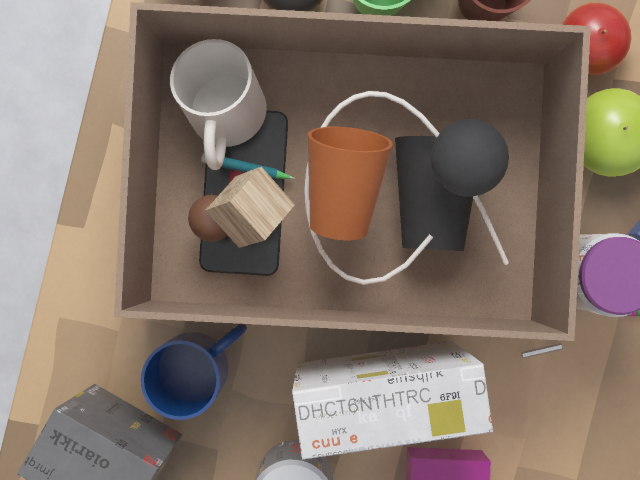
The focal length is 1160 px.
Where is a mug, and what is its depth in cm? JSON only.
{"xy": [215, 89], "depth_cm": 110.8}
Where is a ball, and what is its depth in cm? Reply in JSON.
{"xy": [469, 157], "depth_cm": 96.6}
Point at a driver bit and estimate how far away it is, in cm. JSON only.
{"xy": [541, 350], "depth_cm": 112.0}
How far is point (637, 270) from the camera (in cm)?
97.7
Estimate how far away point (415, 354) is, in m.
1.050
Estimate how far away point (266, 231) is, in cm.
101.2
